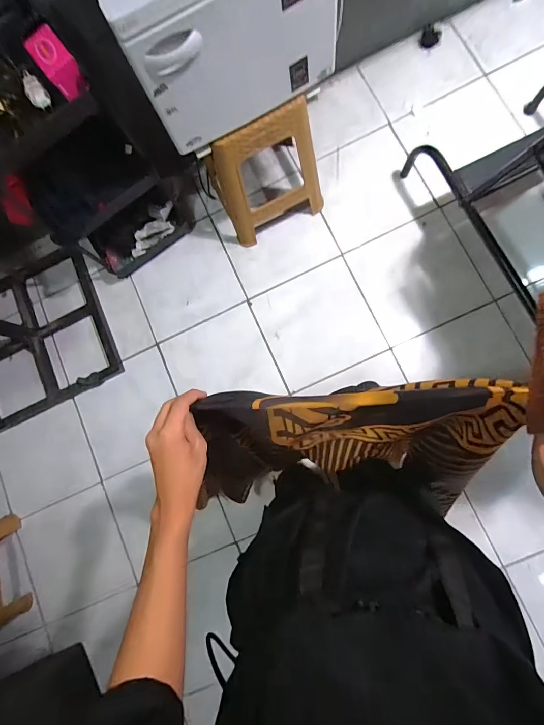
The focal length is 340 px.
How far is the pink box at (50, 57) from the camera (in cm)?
78.1
